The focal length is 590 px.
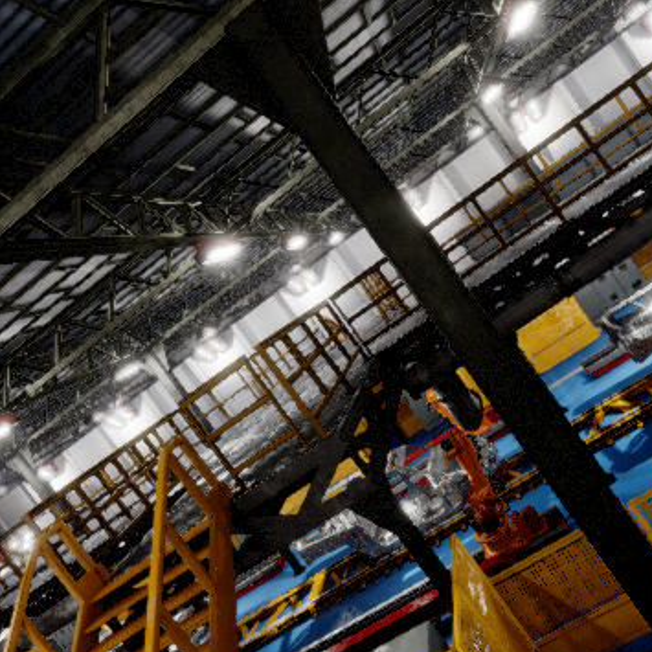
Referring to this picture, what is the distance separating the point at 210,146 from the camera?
11.3m

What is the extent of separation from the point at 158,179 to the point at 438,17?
7.26m

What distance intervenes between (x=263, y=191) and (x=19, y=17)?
11806mm

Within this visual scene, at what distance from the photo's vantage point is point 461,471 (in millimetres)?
11847

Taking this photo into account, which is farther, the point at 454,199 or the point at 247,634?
the point at 454,199

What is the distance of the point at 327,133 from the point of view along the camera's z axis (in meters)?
5.32

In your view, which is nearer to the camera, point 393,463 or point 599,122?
point 393,463

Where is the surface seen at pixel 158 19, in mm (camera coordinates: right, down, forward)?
(-1844, -3423, 6622)

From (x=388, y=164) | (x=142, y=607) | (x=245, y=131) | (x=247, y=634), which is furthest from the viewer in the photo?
(x=388, y=164)

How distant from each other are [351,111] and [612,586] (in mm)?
12507

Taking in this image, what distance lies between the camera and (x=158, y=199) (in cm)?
1159

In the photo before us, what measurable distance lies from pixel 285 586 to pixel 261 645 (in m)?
2.27

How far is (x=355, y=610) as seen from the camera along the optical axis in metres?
12.1

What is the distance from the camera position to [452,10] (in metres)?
12.0

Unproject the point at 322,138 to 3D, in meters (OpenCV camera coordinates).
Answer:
(-0.02, -1.70, 5.34)

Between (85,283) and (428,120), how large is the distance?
16.0 meters

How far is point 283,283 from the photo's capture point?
37259mm

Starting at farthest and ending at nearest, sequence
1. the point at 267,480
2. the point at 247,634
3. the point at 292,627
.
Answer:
the point at 247,634 > the point at 292,627 > the point at 267,480

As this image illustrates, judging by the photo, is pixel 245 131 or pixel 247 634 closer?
pixel 245 131

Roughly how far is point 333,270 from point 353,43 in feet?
83.4

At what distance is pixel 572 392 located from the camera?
1467 centimetres

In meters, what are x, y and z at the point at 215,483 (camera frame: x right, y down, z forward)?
(-1.30, 1.89, 7.12)

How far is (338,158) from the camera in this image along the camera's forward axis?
5.34m
